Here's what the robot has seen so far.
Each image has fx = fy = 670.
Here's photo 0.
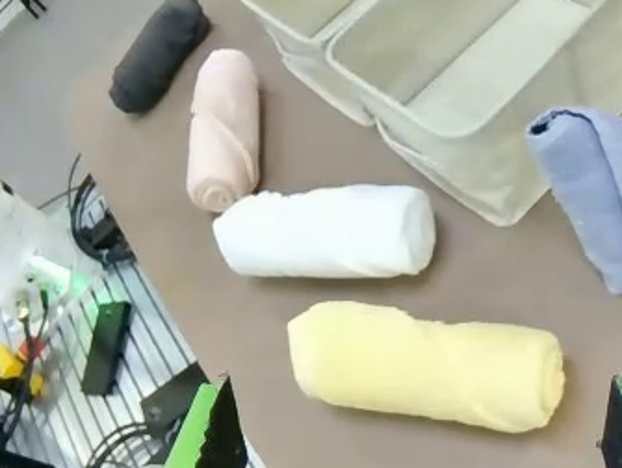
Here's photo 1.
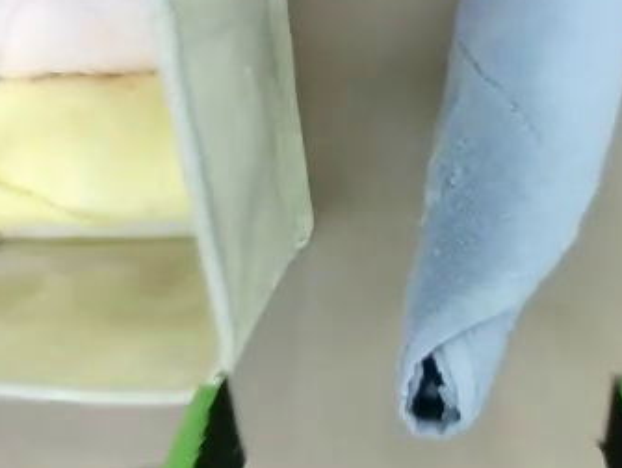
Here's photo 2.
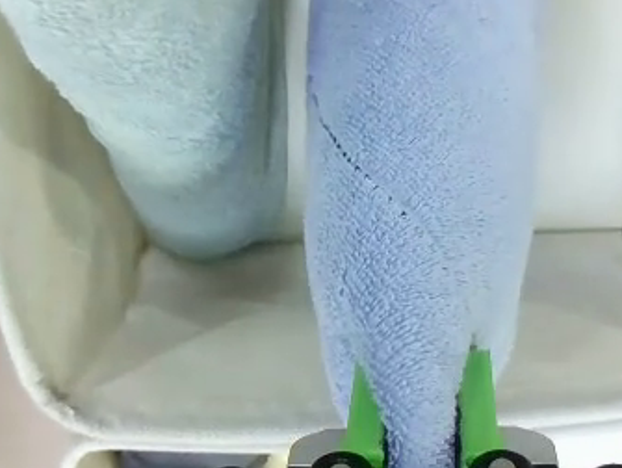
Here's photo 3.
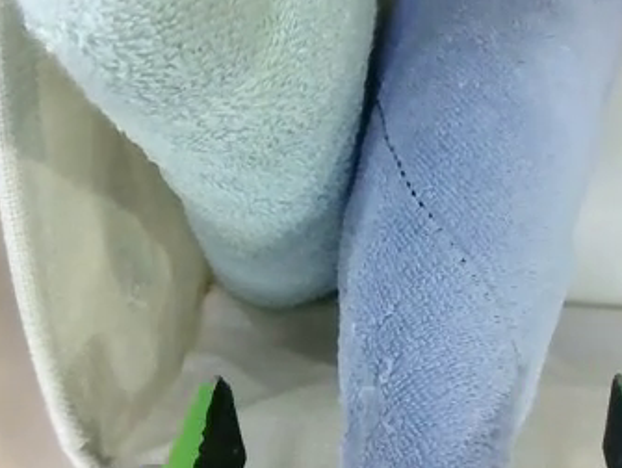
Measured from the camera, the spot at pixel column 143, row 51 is 9.5 centimetres away.
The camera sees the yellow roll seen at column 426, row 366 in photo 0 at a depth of 51.3 centimetres.
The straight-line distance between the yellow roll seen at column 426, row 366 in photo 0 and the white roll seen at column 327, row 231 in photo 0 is 17.5 centimetres.
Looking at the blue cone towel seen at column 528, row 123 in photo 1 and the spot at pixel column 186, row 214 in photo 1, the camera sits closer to the blue cone towel seen at column 528, row 123 in photo 1.
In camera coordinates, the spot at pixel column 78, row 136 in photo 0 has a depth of 108.8 centimetres.
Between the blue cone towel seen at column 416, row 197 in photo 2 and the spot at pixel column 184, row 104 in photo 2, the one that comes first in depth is the blue cone towel seen at column 416, row 197 in photo 2.
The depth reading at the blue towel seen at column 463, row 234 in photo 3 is 15.6 centimetres.
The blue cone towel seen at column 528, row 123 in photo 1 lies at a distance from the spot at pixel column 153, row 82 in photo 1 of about 16.3 centimetres.
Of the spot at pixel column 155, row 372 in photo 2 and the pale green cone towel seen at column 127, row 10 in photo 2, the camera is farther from the spot at pixel column 155, row 372 in photo 2.
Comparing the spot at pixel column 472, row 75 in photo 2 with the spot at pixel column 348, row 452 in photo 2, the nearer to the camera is the spot at pixel column 348, row 452 in photo 2.
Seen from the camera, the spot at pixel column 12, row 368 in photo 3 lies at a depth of 37.9 centimetres.
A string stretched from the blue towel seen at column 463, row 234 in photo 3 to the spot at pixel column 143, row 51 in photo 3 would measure 9.1 centimetres.
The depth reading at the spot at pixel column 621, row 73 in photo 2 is 29.3 centimetres.
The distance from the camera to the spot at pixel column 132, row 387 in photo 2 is 24.4 centimetres.
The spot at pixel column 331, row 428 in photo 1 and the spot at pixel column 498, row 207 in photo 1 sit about 28.1 centimetres from each other.
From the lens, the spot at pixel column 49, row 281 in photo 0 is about 109.5 centimetres away.
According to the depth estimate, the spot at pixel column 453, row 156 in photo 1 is 21.6 centimetres from the camera.
